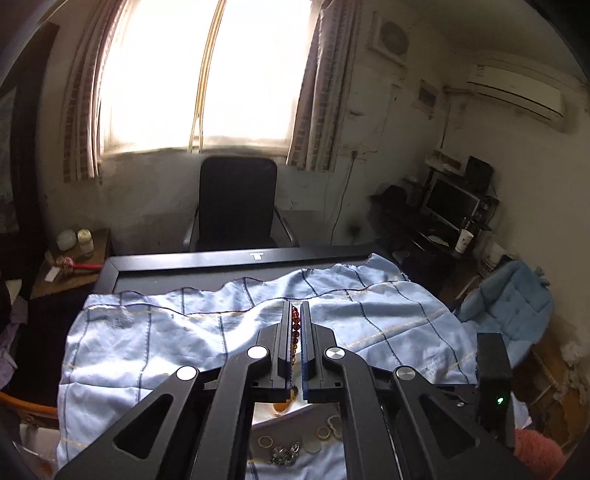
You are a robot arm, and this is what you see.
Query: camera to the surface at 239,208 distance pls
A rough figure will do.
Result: 121 cm
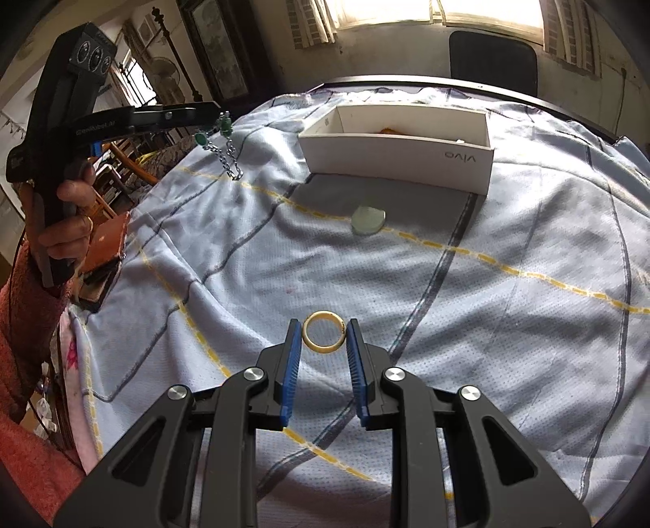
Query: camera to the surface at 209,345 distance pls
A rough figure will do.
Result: 16 cm
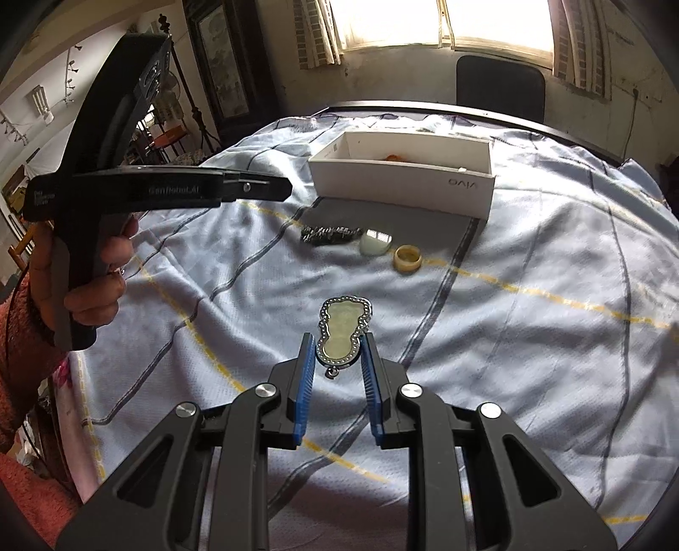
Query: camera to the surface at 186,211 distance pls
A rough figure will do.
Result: 34 cm
